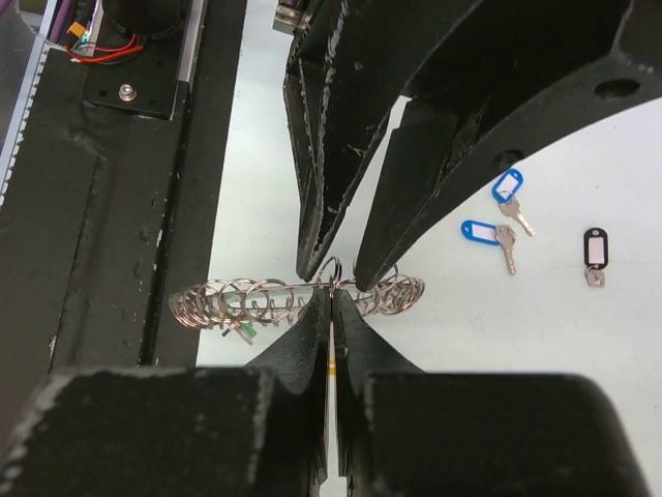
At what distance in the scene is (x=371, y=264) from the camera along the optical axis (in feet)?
0.498

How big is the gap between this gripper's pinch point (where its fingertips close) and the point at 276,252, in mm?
218

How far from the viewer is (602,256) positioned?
0.434 m

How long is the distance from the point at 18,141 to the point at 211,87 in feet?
0.545

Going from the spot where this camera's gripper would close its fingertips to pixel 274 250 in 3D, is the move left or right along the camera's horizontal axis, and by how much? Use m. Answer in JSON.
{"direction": "left", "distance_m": 0.053}

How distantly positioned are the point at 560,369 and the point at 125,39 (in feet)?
1.699

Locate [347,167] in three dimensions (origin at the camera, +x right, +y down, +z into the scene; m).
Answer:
(0.003, -0.024, 0.114)

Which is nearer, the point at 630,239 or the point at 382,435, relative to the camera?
the point at 382,435

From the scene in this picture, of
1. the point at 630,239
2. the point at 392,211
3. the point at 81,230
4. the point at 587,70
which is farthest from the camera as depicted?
the point at 630,239

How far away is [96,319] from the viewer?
31.0 cm

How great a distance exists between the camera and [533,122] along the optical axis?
0.300ft

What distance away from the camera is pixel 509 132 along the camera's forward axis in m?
0.095

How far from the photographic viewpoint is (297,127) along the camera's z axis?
0.483 feet

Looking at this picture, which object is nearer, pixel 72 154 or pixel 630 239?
pixel 72 154

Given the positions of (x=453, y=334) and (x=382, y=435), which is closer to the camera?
(x=382, y=435)

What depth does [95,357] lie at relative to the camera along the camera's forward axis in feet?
0.999

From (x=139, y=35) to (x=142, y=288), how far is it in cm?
22.6

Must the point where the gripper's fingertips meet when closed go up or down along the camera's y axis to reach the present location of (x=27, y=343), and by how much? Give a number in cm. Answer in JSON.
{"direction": "down", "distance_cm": 5.1}

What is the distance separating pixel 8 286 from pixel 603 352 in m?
0.546

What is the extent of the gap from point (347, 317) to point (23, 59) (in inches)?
15.72

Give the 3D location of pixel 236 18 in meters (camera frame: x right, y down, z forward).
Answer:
(-0.101, -0.237, 0.408)

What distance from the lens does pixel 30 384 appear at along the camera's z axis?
29.0cm

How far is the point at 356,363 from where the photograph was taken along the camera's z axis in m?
0.080

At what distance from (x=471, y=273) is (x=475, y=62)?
0.323m

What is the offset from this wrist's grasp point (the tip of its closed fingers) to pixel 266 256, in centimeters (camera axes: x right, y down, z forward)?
(-6.0, -1.2, 20.7)

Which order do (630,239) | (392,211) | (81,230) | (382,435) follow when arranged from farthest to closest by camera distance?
(630,239) > (81,230) > (392,211) > (382,435)

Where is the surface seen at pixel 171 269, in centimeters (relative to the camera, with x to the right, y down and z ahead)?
(-13.8, 1.6, 33.9)
